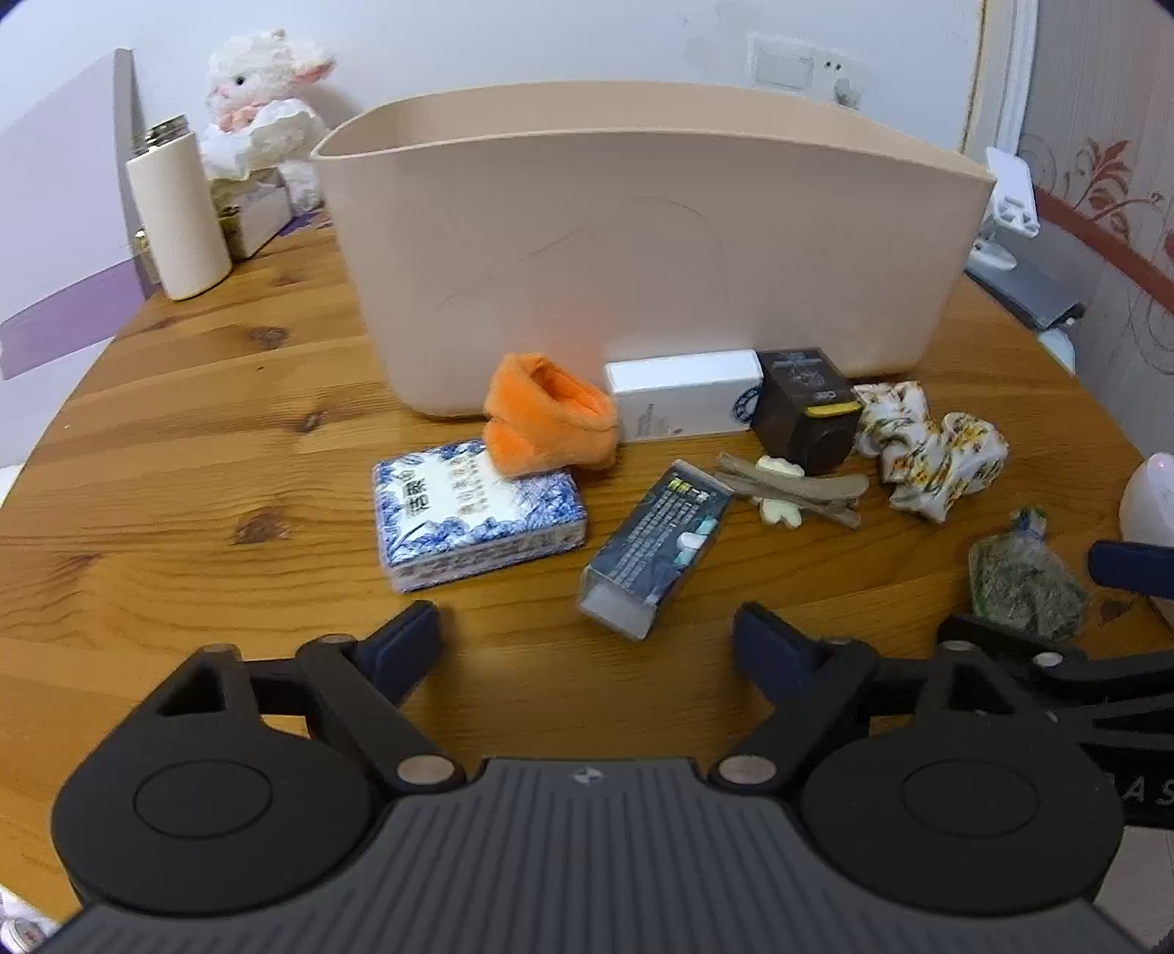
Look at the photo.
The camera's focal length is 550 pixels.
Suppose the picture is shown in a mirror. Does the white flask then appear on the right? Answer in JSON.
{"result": "yes"}
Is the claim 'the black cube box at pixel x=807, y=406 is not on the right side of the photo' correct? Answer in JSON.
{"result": "no"}
